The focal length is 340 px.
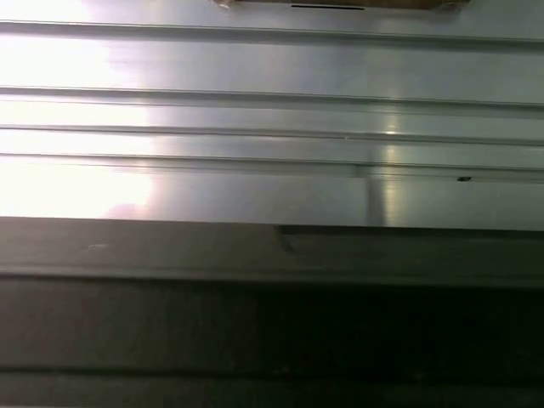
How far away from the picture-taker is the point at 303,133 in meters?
0.206

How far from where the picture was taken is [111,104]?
0.204 m

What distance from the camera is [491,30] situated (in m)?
0.202

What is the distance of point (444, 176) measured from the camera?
0.210m

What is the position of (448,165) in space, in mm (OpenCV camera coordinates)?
(111, -26, 209)

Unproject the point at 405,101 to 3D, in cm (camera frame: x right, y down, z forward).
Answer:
(8.2, -6.5, 20.4)

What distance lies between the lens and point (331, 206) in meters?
0.209

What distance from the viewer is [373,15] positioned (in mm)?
202

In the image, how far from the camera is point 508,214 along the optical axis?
0.696 ft

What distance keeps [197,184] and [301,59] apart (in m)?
0.098

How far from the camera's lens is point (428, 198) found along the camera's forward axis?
210 mm

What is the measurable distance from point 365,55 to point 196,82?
0.339 ft

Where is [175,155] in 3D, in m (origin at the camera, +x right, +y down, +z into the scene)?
(-0.058, -0.032, 0.207)

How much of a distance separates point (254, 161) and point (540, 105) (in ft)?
0.582

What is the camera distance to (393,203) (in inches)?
8.28

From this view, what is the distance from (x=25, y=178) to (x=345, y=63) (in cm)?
20.8

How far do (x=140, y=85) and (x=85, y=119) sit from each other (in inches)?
1.57

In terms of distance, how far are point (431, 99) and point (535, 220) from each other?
0.104 metres
